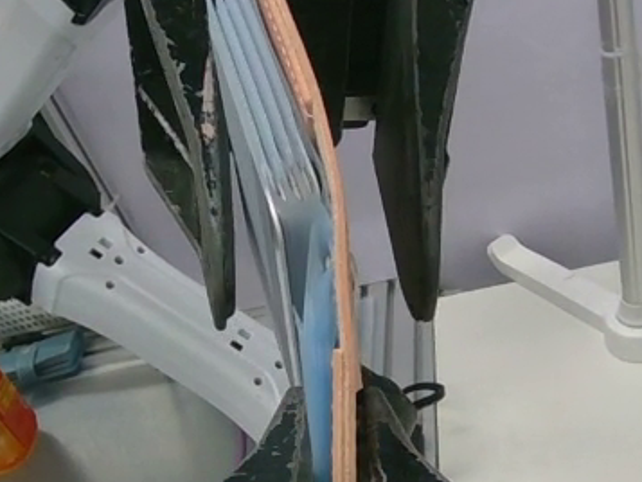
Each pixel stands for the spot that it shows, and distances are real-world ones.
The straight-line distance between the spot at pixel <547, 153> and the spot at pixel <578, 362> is 0.20 m.
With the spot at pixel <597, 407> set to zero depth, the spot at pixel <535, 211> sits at 0.16 m.
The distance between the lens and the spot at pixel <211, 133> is 0.18 m.
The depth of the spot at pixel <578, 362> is 0.65 m.
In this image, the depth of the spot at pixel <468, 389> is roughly 0.67 m.
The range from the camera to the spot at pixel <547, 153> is 0.73 m.
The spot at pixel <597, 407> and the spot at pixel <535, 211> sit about 0.23 m from each other.
